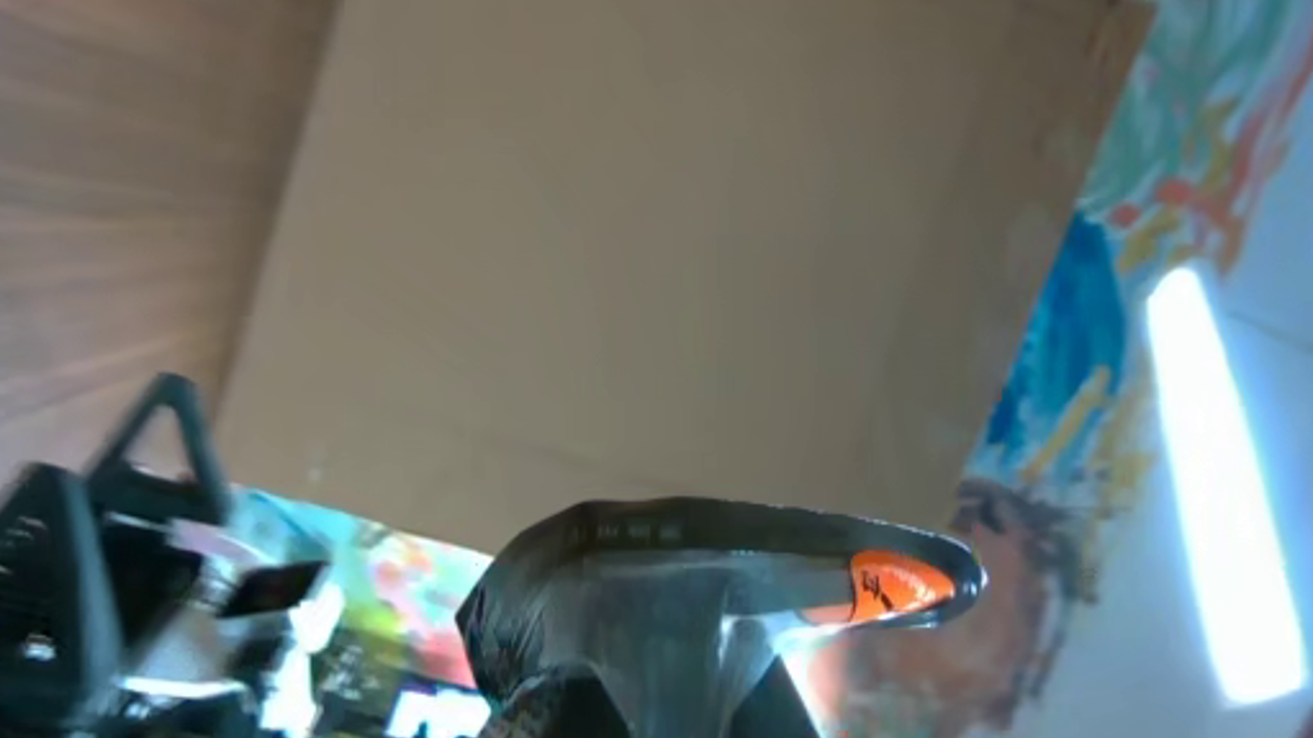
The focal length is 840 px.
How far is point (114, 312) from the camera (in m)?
0.627
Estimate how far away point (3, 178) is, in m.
0.473
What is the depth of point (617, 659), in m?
0.080
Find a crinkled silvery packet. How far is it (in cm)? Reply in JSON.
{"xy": [684, 582], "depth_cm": 8.8}
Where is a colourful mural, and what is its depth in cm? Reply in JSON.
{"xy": [1090, 348], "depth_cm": 232.9}
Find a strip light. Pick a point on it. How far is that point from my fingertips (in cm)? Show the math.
Where the fingertips would meet: at (676, 667), depth ≈ 9.5 cm
Strip light: at (1219, 487), depth ≈ 195.9 cm
Ahead = object depth − fingertip depth = 195.9 − 9.5 = 186.4 cm
Right of the fingertips ≈ 126.8 cm
Down from the fingertips ≈ 23.8 cm
Total distance = √(ahead² + right² + down²) = √(186.4² + 126.8² + 23.8²) = 226.7 cm
